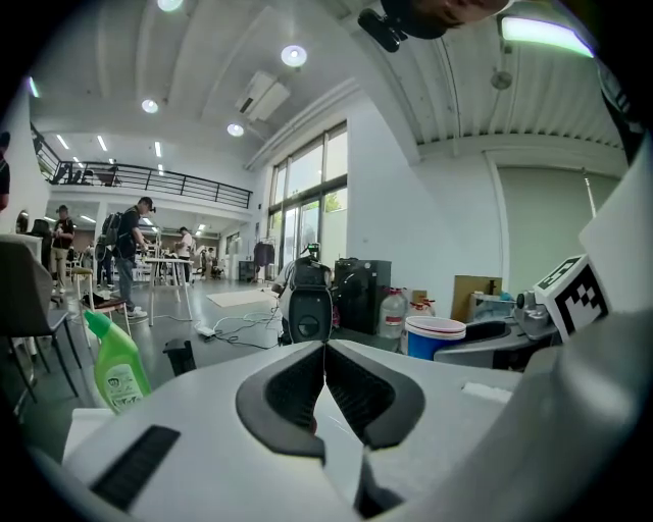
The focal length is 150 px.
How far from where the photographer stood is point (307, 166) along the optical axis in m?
3.94

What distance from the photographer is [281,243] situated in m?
4.49

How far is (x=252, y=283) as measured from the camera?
456.8 cm

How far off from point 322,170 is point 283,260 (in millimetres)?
2722

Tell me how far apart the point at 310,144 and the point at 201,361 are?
16.956 feet

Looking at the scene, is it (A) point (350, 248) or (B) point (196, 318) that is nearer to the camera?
(B) point (196, 318)

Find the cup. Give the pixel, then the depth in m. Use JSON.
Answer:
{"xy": [433, 337], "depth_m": 0.134}

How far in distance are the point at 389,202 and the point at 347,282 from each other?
142.6 centimetres

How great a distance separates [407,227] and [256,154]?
557.3cm

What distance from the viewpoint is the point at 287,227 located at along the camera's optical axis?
174.18 inches

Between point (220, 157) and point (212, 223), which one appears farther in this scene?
point (212, 223)

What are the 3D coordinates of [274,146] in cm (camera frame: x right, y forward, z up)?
(-163.6, 422.8, 377.7)

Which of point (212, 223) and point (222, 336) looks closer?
point (222, 336)

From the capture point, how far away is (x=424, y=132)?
4.903 feet

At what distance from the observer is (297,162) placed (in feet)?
13.99

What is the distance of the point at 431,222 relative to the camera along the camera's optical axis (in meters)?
1.81

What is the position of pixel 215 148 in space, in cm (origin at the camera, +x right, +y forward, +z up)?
(-400.5, 418.6, 416.1)

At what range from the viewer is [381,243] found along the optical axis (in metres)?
2.29
